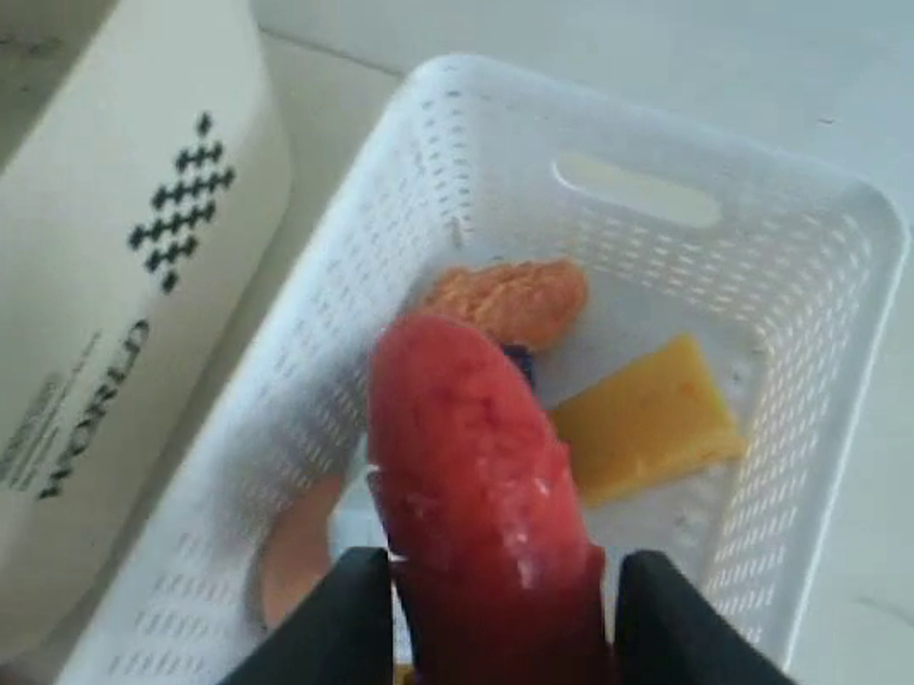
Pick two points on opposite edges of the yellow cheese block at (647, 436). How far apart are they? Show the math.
Real size ~ 3.6 cm
Opposite edges: (617, 373), (668, 479)
Size in pixels = sqrt((668 - 617)**2 + (479 - 373)**2) = 118 px
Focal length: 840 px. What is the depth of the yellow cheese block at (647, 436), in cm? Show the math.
Depth = focal length * real size / size in pixels = 840 * 3.6 / 118 = 25.6 cm
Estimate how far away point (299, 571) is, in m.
0.240
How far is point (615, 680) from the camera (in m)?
0.112
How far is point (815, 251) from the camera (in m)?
0.247
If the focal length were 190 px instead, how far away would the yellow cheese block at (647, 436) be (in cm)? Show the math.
Depth = focal length * real size / size in pixels = 190 * 3.6 / 118 = 5.8 cm
